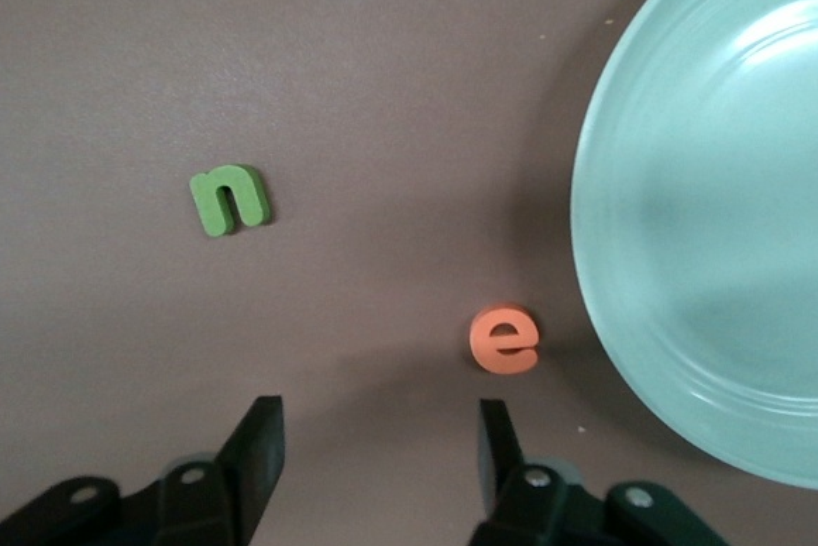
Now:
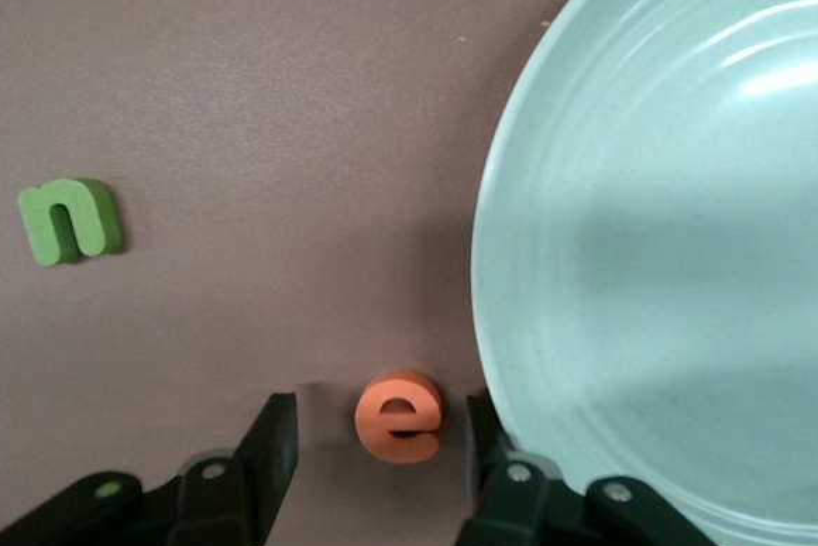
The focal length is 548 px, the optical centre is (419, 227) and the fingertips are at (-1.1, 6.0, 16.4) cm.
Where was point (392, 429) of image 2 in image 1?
[499, 347]
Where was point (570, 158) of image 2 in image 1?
[632, 128]
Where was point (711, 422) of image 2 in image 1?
[744, 327]
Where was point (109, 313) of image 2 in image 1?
[263, 272]
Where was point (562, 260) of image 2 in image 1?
[628, 207]
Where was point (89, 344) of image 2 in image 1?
[249, 298]
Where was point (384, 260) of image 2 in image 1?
[486, 216]
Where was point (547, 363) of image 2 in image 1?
[621, 288]
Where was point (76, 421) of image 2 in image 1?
[240, 361]
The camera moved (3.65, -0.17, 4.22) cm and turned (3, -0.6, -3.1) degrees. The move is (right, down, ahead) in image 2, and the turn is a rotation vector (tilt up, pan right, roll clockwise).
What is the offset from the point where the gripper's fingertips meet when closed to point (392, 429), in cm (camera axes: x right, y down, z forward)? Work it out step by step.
Match in image 1: (499, 347)
Lens distortion: small
Corrected for the turn = (499, 347) rotated by (-3, 0.6, 3.1) degrees = (498, 382)
Shift in x = 498 - 392 = 106 px
Pixels from centre = 498 - 419 = 79 px
Depth = (focal length * move right - pixels from centre * move ahead) / shift = (548 * 3.65 - 79 * 4.22) / 106 = (2000.2 - 333.38) / 106 = 1666.82 / 106 = 15.7 cm
Right of the camera = (x - centre x) * depth / focal length = (392 - 419) * 15.7 / 548 = -0.8 cm
Down from the camera = (y - centre y) * depth / focal length = (429 - 227) * 15.7 / 548 = 5.8 cm
From the fingertips = (right, down, depth) - fingertips = (-0.8, 5.8, 15.7) - (-1.1, 6.0, 16.4) = (0.3, -0.2, -0.7) cm
Is that point where the fingertips would close? yes
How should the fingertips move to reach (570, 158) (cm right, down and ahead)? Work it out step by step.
Match in image 1: (632, 128)
Lens distortion: small
Corrected for the turn = (632, 128) rotated by (-3, 0.6, 3.1) degrees = (641, 169)
Shift in x = 641 - 570 = 71 px
Pixels from centre = 641 - 419 = 222 px
Depth = (focal length * move right - pixels from centre * move ahead) / shift = (548 * 3.65 - 222 * 4.22) / 71 = (2000.2 - 936.84) / 71 = 1063.36 / 71 = 15.0 cm
Right of the camera = (x - centre x) * depth / focal length = (570 - 419) * 15.0 / 548 = 4.1 cm
Down from the camera = (y - centre y) * depth / focal length = (158 - 227) * 15.0 / 548 = -1.9 cm
From the fingertips = (right, down, depth) - fingertips = (4.1, -1.9, 15.0) - (-1.1, 6.0, 16.4) = (5.2, -7.9, -1.4) cm
Is that point where the fingertips would close? no
